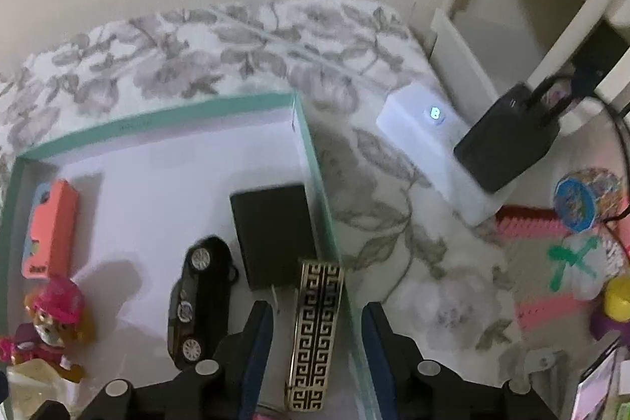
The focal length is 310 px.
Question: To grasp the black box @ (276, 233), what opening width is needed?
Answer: 4 centimeters

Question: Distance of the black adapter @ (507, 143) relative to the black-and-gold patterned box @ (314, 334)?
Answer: 15 centimeters

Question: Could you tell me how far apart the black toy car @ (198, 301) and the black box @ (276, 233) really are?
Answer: 5 centimeters

